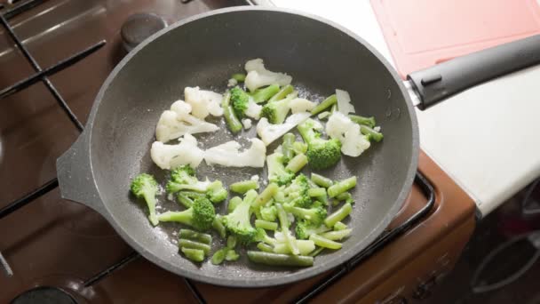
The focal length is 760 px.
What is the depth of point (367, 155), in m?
0.710
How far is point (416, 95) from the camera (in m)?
0.688
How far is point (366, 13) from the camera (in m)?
0.799
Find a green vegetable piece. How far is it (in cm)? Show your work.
Location: (280, 259)
Edges: (248, 256), (313, 262)
Size in the image = √((313 - 248)² + (262 - 256)²) = 65 px
Actual size ≈ 5.4 cm
Distance from the camera = focal length · actual size / size in the image = 760 · 5.4 / 65 = 63.1 cm
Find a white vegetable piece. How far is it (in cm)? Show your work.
Location: (180, 123)
Edges: (157, 124), (215, 124)
Size in the image = 215 - 157 = 58 px
Actual size ≈ 5.5 cm
Distance from the camera = focal length · actual size / size in the image = 760 · 5.5 / 58 = 72.1 cm
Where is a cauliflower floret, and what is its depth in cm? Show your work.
Location: (237, 156)
Edges: (204, 156), (266, 154)
Size in the image = √((266 - 204)² + (156 - 154)²) = 62 px
Actual size ≈ 5.7 cm
Distance from the camera = focal length · actual size / size in the image = 760 · 5.7 / 62 = 69.9 cm
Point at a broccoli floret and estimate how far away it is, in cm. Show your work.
Location: (194, 215)
Edges: (158, 219), (215, 212)
Size in the image = √((215 - 158)² + (219 - 212)²) = 57 px
Actual size ≈ 4.9 cm
Distance from the camera = focal length · actual size / size in the image = 760 · 4.9 / 57 = 65.3 cm
